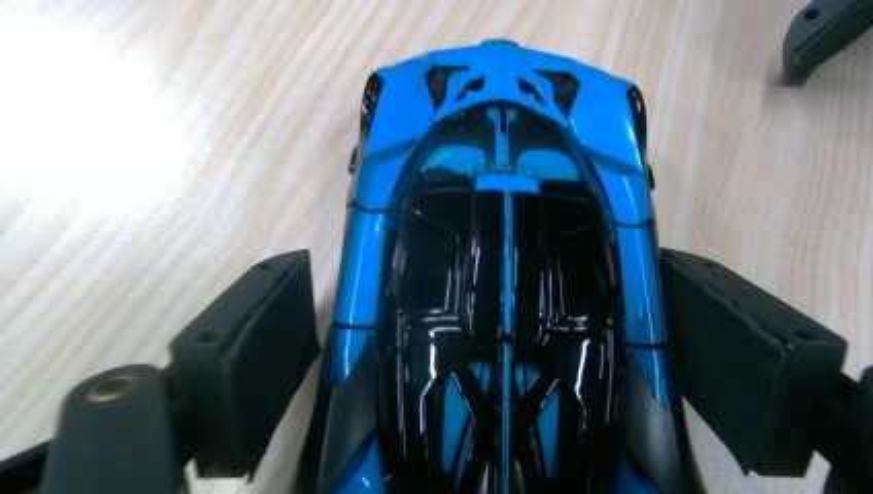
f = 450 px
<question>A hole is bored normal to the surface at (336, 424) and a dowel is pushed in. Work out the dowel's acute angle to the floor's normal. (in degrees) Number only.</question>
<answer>11</answer>
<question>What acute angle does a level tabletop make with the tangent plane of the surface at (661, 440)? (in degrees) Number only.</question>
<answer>8</answer>
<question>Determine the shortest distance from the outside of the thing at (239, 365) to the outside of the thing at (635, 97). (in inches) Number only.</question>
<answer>3</answer>
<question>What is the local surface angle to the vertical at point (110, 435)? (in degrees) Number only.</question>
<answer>49</answer>
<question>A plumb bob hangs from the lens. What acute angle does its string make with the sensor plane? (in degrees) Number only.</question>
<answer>64</answer>
